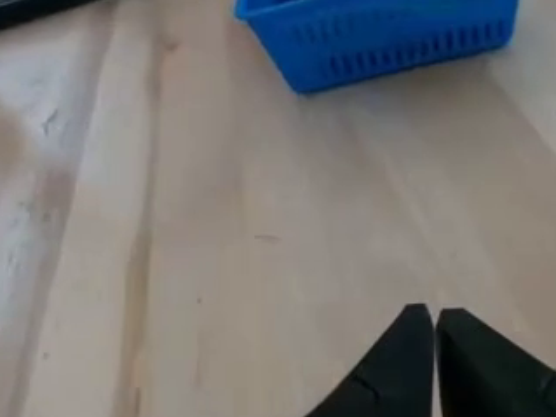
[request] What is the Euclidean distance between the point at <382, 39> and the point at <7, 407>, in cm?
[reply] 23.7 cm.
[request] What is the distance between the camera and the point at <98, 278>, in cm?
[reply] 27.1 cm.
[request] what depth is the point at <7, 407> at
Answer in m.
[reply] 0.233 m.
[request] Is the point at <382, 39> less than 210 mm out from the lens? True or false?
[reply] False.
